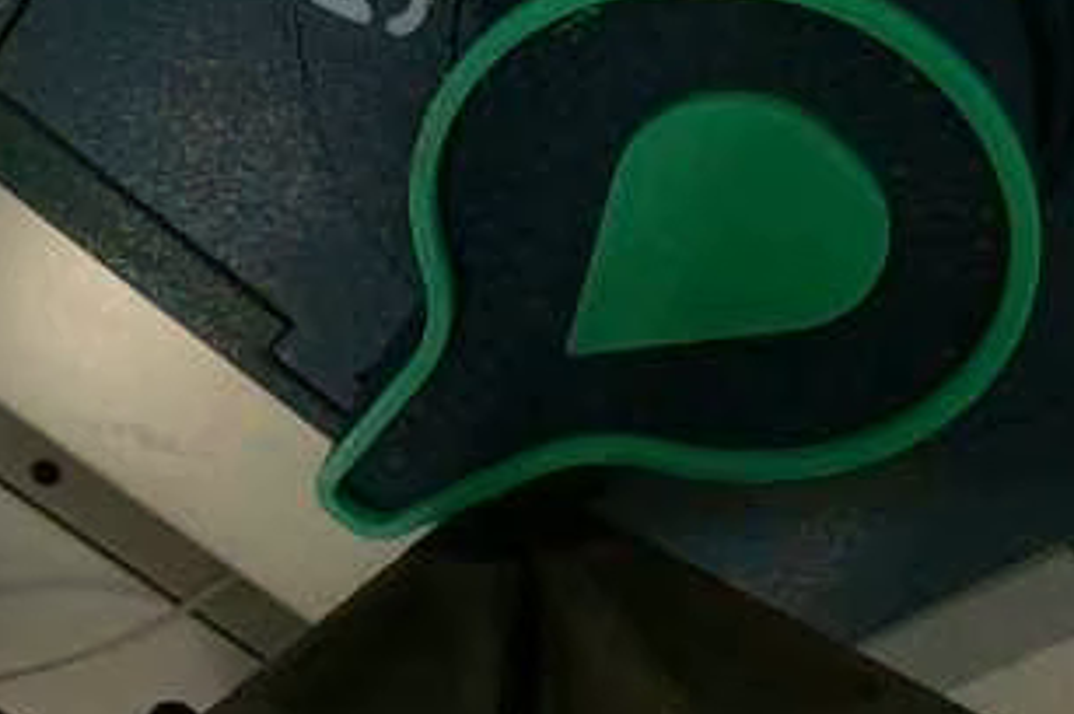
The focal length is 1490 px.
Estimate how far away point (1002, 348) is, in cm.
9.4
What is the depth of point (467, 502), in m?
0.125
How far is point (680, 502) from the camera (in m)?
0.138
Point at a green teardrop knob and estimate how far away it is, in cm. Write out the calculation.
Location: (722, 232)
Endpoints: (419, 133), (1032, 305)
Span in pixels = sqrt((1032 - 419)**2 + (305 - 133)**2) = 637 px
Physical span ~ 4.0 cm
Depth = focal length * physical span / span in pixels = 1490 * 4.0 / 637 = 9.4 cm
